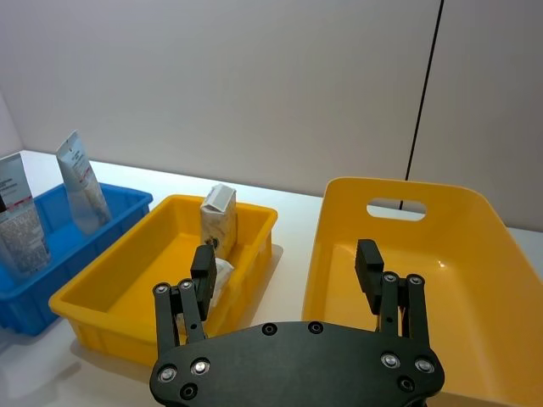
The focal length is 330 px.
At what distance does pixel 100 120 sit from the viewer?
2.424 ft

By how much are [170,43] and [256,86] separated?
17.6 centimetres

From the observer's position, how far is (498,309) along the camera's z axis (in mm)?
355

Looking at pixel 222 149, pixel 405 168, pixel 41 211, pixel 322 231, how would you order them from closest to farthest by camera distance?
1. pixel 322 231
2. pixel 41 211
3. pixel 405 168
4. pixel 222 149

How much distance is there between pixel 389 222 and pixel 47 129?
805mm

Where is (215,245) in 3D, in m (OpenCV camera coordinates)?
(-0.076, 0.057, 0.445)

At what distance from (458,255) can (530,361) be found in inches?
7.08

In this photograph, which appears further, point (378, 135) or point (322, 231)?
point (378, 135)

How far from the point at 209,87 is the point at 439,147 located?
16.57 inches

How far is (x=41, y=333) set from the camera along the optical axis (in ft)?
1.258

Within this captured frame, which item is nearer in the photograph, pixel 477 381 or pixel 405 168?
pixel 477 381

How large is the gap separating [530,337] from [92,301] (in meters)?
0.449

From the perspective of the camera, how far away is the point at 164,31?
596 millimetres

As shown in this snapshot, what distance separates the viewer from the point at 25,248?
40.3cm

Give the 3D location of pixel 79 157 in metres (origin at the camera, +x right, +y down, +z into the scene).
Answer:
(-0.260, -0.061, 0.445)

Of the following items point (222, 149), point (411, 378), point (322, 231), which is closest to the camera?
point (411, 378)

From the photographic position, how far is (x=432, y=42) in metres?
0.476

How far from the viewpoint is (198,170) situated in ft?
2.395

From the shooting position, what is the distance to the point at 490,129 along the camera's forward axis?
508 millimetres

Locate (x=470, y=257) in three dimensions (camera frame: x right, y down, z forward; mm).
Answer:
(257, 71, 431)

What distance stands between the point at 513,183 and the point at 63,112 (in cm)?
91.9

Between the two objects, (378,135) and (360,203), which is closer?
(360,203)

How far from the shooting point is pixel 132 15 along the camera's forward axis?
0.596 metres
